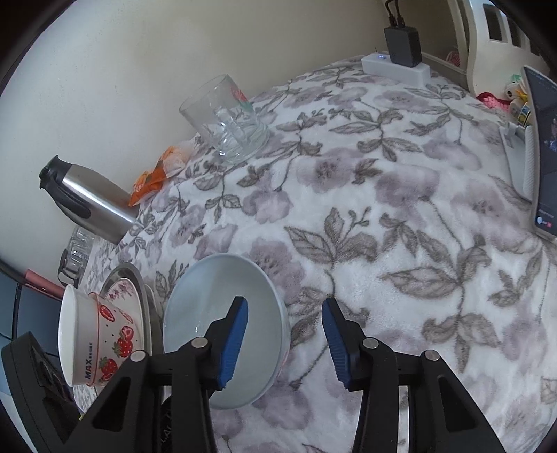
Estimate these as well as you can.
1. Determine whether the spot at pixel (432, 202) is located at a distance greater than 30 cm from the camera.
No.
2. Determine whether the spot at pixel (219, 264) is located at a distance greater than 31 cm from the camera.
No.
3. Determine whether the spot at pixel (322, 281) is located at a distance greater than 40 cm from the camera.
No.
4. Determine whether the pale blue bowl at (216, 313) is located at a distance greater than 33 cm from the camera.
No.
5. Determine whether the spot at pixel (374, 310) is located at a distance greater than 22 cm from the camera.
No.
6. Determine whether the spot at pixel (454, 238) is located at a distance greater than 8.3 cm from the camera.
Yes.
